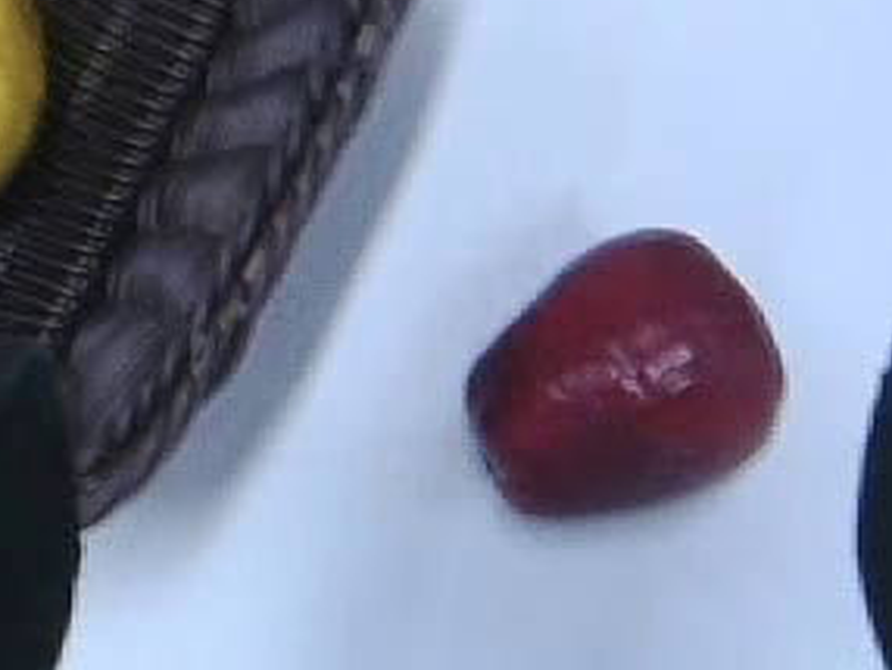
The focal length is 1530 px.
Query: Can the hand, opened 3.8 cm, get around the dark red fruit at column 628, row 387? Reply YES or NO.
Result: NO
